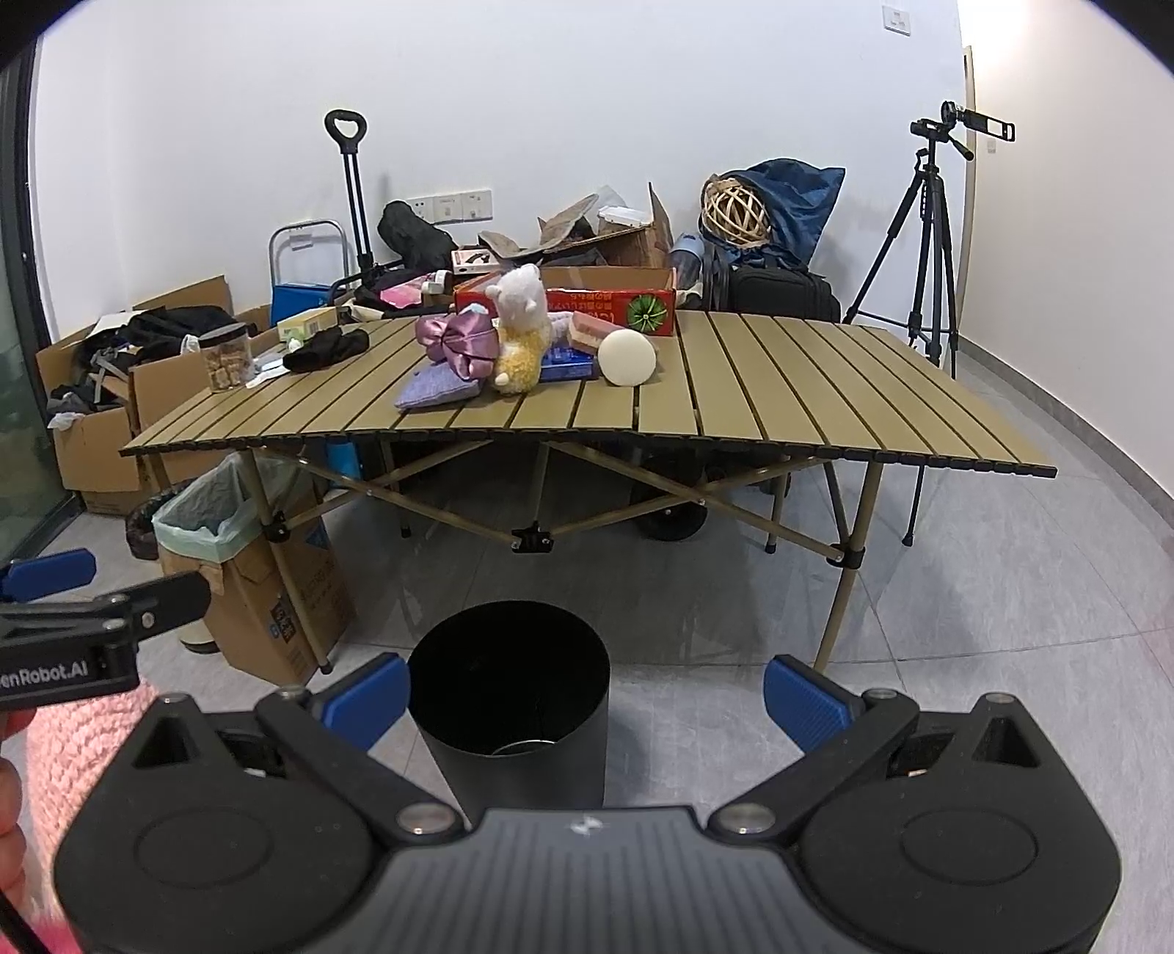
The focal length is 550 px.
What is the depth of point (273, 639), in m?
0.764
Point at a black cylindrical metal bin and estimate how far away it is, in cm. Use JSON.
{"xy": [507, 707], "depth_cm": 71.3}
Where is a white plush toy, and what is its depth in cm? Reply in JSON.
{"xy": [527, 332], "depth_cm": 54.0}
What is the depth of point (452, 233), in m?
1.381
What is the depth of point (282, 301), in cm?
137.2
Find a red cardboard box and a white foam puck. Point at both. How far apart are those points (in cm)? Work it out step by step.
Red cardboard box: pixel (637, 299), depth ~ 72.6 cm
White foam puck: pixel (625, 352), depth ~ 56.4 cm
Gap in the image plane ~ 14.0 cm
Depth gap = 72.6 - 56.4 = 16.2 cm
Distance = sqrt(gap in the image plane**2 + depth gap**2) = sqrt(14.0**2 + 16.2**2) = 21.4 cm
